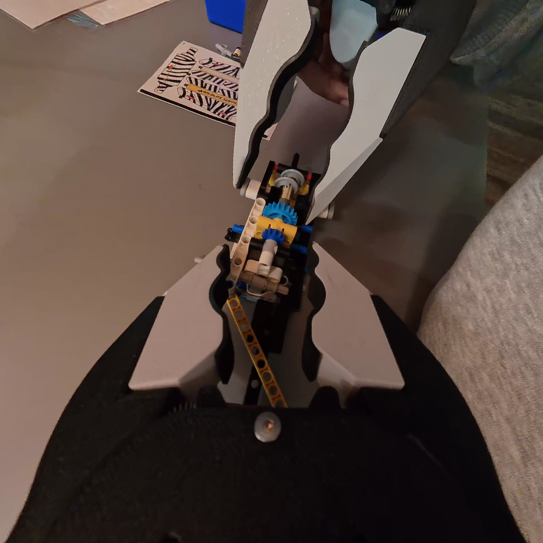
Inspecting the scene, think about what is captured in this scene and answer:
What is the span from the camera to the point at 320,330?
79 mm

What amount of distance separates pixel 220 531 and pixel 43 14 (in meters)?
0.477

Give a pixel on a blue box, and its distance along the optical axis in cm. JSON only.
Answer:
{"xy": [226, 14], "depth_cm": 28.4}

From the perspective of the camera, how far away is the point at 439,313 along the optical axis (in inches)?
5.43

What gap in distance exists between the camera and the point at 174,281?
17.2 cm

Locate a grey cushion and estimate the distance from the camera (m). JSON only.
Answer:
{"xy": [484, 323], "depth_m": 0.120}

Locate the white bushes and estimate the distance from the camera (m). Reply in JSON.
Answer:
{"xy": [252, 188], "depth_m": 0.166}

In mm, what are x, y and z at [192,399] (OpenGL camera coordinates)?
(-23, -37, -66)

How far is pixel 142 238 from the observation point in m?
0.181

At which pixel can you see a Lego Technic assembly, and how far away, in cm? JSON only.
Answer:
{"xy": [273, 235], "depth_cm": 13.2}

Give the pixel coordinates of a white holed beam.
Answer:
[248,232]

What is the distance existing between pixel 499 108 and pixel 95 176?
1.618 feet

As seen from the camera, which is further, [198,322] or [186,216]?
[186,216]

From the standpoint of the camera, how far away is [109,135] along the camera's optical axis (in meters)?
0.213

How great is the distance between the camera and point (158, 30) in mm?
278

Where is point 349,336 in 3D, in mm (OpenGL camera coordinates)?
(26, -22, -76)

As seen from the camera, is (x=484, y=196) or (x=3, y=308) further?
(x=484, y=196)

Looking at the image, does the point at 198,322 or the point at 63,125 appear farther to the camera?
the point at 63,125

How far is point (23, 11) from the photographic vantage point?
0.258 metres

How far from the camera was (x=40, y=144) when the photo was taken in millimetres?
199

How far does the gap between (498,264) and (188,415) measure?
0.535ft

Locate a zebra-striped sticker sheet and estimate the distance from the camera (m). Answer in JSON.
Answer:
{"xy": [200, 85], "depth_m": 0.253}

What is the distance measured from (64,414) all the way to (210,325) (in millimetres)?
41
